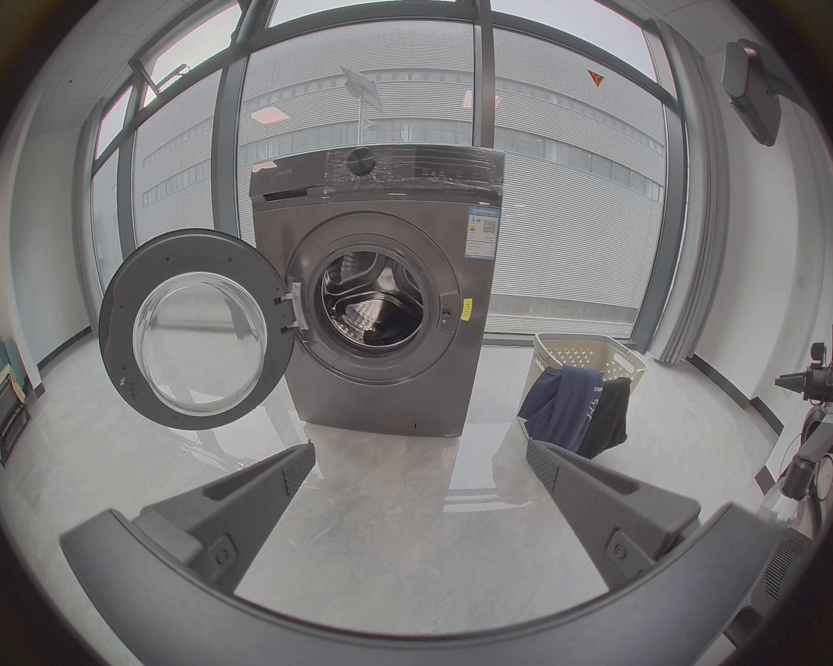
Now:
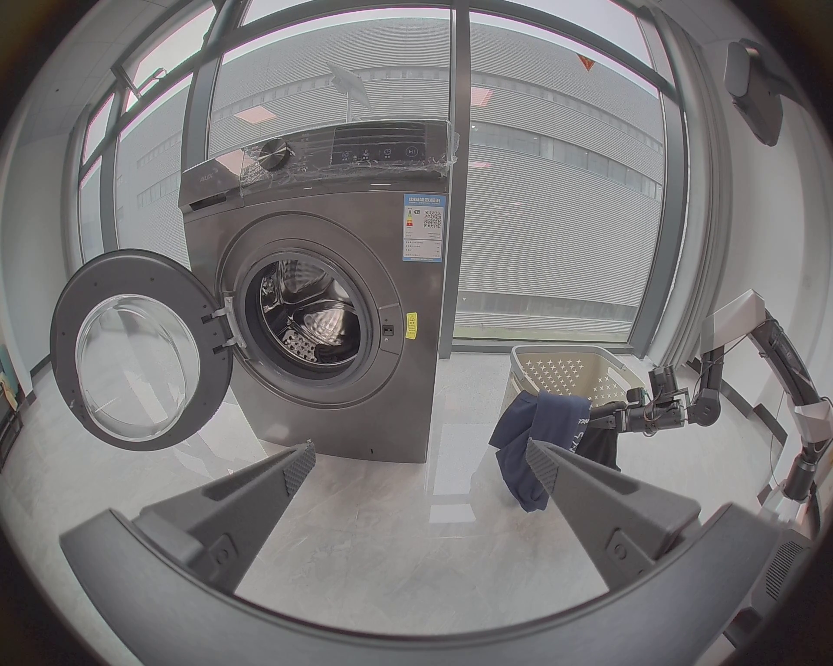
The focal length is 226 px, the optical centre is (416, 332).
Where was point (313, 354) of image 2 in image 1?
[363, 338]
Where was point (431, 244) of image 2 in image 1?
[487, 245]
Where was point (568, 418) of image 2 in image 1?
[587, 387]
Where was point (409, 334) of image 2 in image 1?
[464, 317]
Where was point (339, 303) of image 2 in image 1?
[380, 295]
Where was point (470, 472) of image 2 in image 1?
[499, 444]
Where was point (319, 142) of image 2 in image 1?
[402, 156]
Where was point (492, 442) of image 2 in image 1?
[521, 415]
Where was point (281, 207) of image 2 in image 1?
[363, 206]
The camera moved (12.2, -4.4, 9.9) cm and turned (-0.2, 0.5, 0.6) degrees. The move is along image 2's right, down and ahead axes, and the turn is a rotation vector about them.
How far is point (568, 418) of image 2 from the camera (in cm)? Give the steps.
Same point in image 1: (587, 387)
Lens distortion: too large to triangulate
Estimated depth ≈ 39.3 cm
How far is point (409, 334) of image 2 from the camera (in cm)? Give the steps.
Same point in image 1: (464, 317)
Lens distortion: small
Corrected for the turn = (464, 317) rotated by (0.2, -0.5, -0.6) degrees = (462, 316)
Shift in x = 462 - 409 = 53 px
Pixels from centre = 462 - 416 = 46 px
Depth = (focal length · move right - pixels from centre · move ahead) / shift = (226 · 12.2 - 46 · 9.9) / 53 = (2757.2 - 455.4) / 53 = 2301.8 / 53 = 43.4 cm
